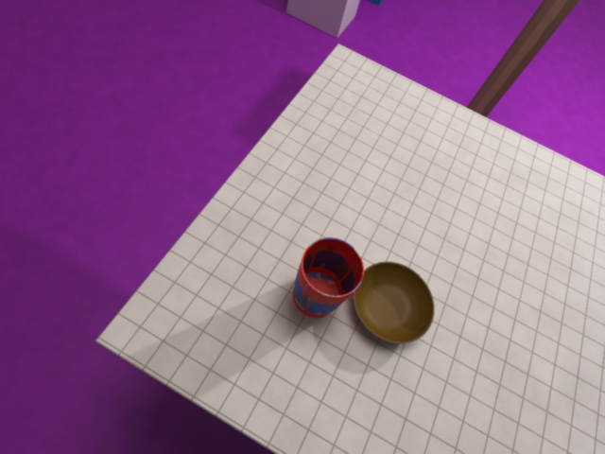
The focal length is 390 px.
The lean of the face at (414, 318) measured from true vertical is 55°.
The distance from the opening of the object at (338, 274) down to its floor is 125 millimeters.
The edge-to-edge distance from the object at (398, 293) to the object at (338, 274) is 16 millimeters.
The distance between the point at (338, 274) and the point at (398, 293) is 125 millimeters.
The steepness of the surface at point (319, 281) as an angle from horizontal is 0°.
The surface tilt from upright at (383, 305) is 90°.
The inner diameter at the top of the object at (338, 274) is 90 millimeters.
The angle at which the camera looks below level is 60°.
